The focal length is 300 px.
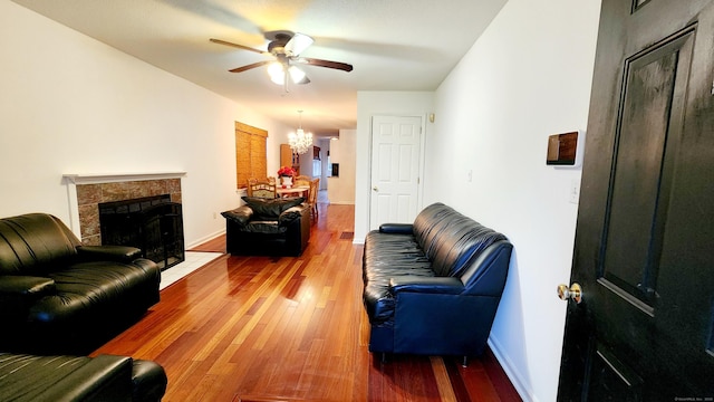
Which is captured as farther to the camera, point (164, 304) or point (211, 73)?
point (211, 73)

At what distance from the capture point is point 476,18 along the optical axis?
234 cm

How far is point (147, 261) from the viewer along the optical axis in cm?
259

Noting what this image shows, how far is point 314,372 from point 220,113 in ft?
15.5

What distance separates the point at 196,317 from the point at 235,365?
0.82 metres

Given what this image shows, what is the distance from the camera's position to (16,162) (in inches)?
93.3

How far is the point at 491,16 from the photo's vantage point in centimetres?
229

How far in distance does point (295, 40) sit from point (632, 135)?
2.36 metres

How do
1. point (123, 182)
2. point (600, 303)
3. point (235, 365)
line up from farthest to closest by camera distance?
point (123, 182) > point (235, 365) > point (600, 303)

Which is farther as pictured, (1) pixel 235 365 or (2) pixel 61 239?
(2) pixel 61 239

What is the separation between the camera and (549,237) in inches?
58.5

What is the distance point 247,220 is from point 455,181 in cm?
283

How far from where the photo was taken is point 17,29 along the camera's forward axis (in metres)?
2.34

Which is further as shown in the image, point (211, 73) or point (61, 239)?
point (211, 73)

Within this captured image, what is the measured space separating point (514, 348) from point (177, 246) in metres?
3.91

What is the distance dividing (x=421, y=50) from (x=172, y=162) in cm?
352

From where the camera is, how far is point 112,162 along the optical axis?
3.25 m

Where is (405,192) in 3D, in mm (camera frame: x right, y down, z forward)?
(789, -136, 4887)

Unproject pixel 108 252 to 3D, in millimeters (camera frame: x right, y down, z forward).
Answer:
(-2070, 433, 2506)

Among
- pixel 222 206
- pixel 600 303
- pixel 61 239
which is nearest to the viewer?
pixel 600 303

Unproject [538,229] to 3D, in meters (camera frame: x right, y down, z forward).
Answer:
(0.96, 0.15, 1.60)

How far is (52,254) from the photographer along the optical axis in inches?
92.0

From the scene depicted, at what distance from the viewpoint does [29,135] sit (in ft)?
8.04
